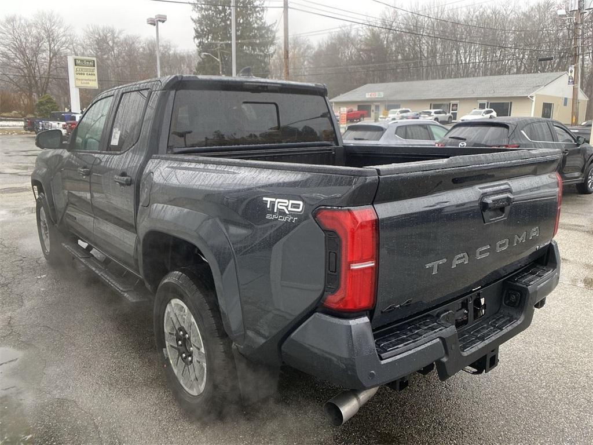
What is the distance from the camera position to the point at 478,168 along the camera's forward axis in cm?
233

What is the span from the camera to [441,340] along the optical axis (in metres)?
2.16

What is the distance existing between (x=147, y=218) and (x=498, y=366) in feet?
9.01

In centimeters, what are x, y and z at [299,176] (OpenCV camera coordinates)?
(1, -20, 209)

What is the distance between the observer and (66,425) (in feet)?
9.21

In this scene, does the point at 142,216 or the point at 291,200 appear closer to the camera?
the point at 291,200

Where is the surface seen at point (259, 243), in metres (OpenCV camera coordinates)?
(-0.17, 0.10, 2.19)

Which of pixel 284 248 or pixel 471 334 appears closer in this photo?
pixel 284 248

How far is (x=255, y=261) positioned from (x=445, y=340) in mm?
955

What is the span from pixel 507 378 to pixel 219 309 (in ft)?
7.06

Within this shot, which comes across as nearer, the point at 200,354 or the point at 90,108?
the point at 200,354

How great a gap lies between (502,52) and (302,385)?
74.3 meters

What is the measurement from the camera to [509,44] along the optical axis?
62.2 m

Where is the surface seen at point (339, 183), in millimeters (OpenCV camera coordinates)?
(173, -159, 1912)

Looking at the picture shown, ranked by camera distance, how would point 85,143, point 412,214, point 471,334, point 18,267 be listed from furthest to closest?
point 18,267 → point 85,143 → point 471,334 → point 412,214

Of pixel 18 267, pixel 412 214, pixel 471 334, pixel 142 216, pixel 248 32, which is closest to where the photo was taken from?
pixel 412 214

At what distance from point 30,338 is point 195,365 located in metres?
2.00

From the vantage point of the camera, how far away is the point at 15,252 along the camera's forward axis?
6516 millimetres

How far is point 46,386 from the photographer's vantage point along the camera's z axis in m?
3.22

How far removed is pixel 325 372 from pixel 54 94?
73150 millimetres

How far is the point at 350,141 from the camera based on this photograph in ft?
39.2

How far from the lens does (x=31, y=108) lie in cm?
5388

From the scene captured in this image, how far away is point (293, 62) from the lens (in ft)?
216
